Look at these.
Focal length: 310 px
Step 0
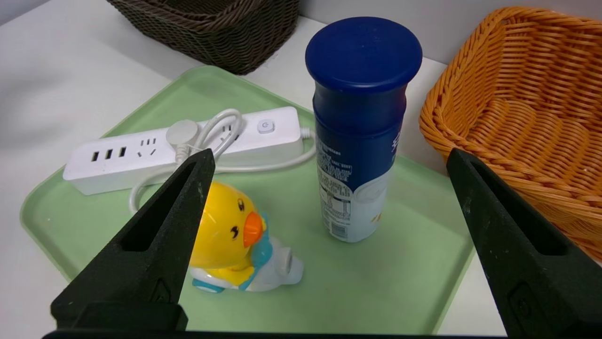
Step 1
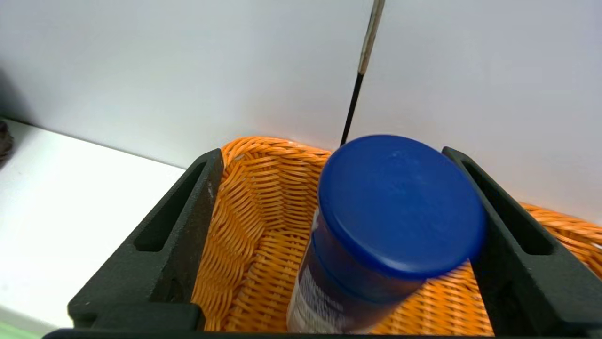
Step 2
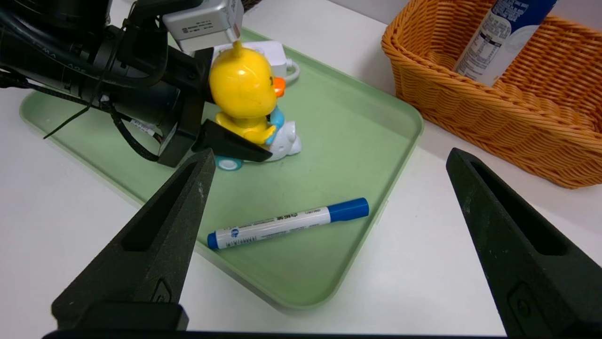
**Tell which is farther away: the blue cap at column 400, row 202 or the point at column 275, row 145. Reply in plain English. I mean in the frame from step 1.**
The point at column 275, row 145.

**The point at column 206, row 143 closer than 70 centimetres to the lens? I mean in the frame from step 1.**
Yes.

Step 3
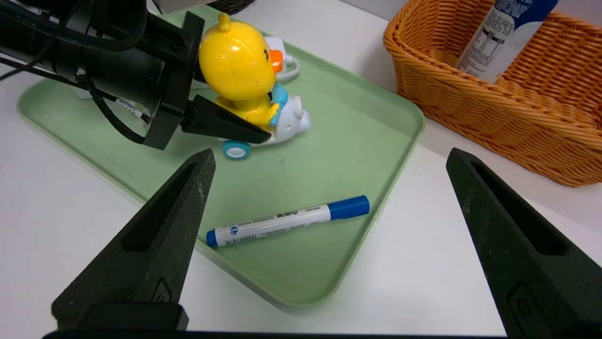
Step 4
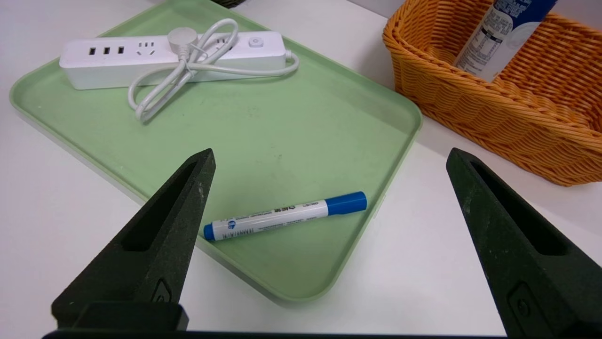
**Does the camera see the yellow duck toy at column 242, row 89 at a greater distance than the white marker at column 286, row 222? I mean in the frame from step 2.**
No.

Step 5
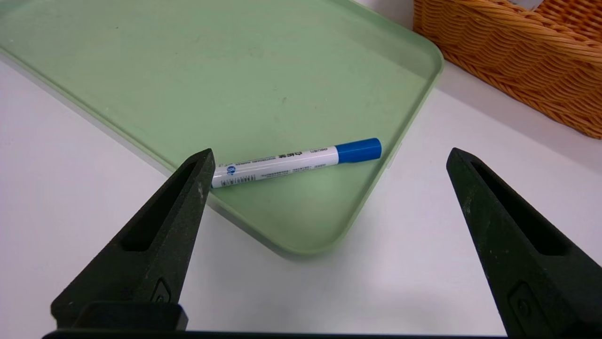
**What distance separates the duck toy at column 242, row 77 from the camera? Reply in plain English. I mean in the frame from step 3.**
It's roughly 22.1 centimetres from the lens.

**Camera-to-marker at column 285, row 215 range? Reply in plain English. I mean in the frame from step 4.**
Roughly 26.3 centimetres from the viewpoint.

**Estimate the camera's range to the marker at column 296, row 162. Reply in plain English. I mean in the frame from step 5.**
23.7 centimetres, roughly.

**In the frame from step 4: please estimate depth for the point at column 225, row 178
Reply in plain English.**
Roughly 29.5 centimetres from the viewpoint.

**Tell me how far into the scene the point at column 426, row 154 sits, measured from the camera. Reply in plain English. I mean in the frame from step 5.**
27.3 centimetres or so.

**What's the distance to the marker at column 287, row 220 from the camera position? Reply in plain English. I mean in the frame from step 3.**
About 26.3 centimetres.

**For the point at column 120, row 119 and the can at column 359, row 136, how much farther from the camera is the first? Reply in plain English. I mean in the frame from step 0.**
It's 23.9 centimetres farther away.

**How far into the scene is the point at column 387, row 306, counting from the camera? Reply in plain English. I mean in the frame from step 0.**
23.3 centimetres or so.

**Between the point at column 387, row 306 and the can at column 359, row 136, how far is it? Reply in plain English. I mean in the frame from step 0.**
~15.4 centimetres

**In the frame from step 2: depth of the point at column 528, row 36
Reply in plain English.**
Looks like 29.6 centimetres.

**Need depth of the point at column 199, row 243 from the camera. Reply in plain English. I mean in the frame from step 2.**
The point at column 199, row 243 sits about 26.0 centimetres away.

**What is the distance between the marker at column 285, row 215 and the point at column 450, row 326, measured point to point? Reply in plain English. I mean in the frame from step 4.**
Looks like 16.1 centimetres.

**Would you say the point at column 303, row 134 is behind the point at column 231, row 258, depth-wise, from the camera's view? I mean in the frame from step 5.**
Yes.

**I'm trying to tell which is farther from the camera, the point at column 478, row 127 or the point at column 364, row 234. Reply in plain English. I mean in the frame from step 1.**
The point at column 478, row 127, it's more distant.

